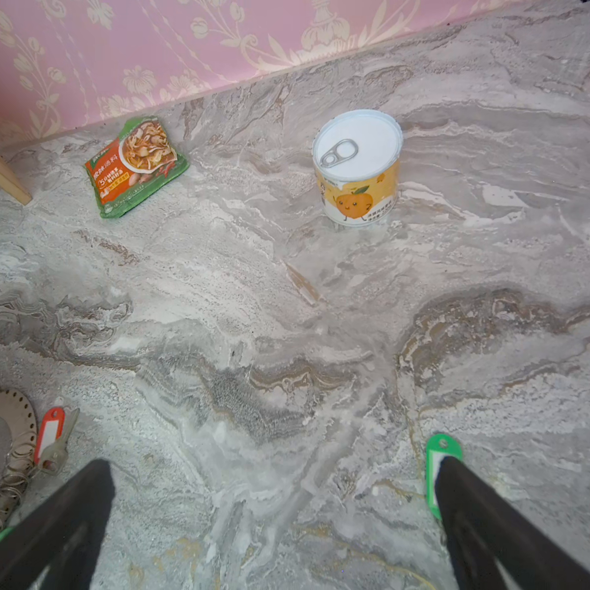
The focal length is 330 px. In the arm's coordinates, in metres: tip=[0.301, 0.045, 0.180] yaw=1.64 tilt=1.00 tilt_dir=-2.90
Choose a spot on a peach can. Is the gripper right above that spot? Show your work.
Peach can: pixel (357, 144)
Spot straight below the gripper: (329, 482)
Error right in the picture ≈ 0.054 m
Error up in the picture ≈ 0.235 m
Picture right, in the arm's axes = (cos(yaw), sin(yaw)) = (cos(1.64), sin(1.64)) = (-0.069, 0.998)
Picture up, in the arm's axes = (-sin(yaw), cos(yaw)) = (-0.998, -0.069)
Move = error right × picture right + error up × picture up = 0.054 × (-0.069, 0.998) + 0.235 × (-0.998, -0.069) = (-0.238, 0.038) m
New position = tip + move = (0.301, 0.045) + (-0.238, 0.038) = (0.063, 0.083) m
Distance to move = √((-0.238)² + 0.038²) = 0.241 m
Lined up (within 0.02 m)? 0.241 ≥ 0.02, so no
